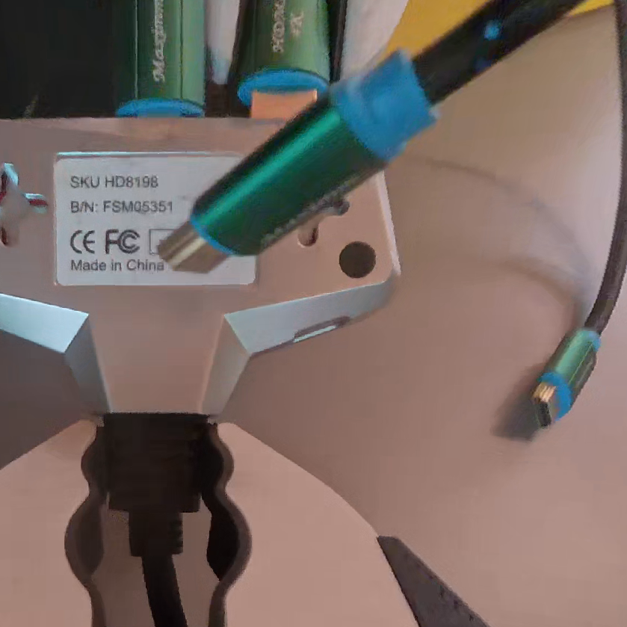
how much behind the spot at pixel <148, 69> is the spot at pixel <619, 342>
Use metres.
Answer: About 0.134 metres
The spot at pixel <29, 131> and the spot at pixel <556, 8>: which one is nearer to the camera?
Answer: The spot at pixel <556, 8>
Are the camera and the spot at pixel <421, 246> separated by more than 0.1 metres? Answer yes or no.
Answer: Yes
What's the camera's distance to the spot at pixel <536, 212>, in metres?
Answer: About 0.316 metres
If I'm looking through this camera, how far away is the spot at pixel <501, 303>, in metres?
Answer: About 0.274 metres
